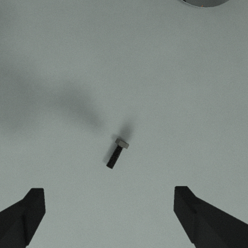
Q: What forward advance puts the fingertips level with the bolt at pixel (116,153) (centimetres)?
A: 8.3 centimeters
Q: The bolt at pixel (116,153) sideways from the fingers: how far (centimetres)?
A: right: 0.8 centimeters
